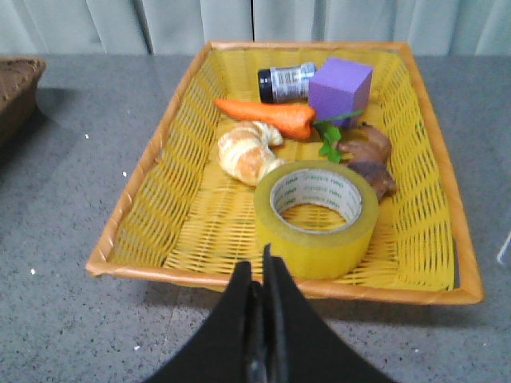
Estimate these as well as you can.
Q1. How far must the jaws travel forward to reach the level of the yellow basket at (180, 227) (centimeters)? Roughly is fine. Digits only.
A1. 25

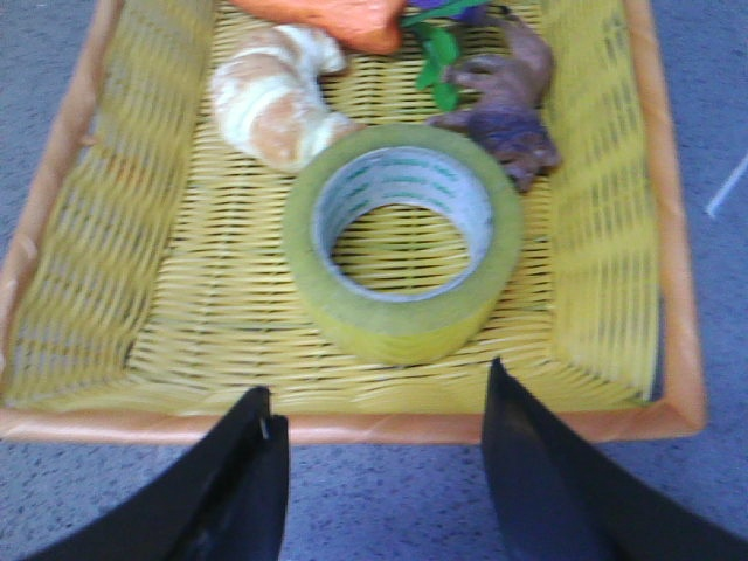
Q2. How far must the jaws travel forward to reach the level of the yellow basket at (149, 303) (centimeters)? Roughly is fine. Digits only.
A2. 18

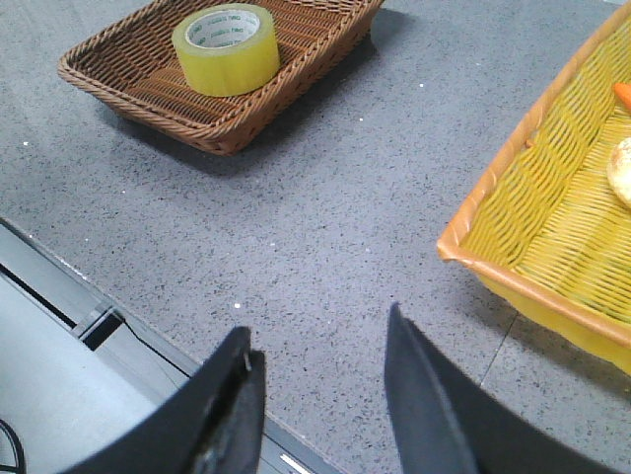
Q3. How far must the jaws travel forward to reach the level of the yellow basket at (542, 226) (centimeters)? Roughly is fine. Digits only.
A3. 26

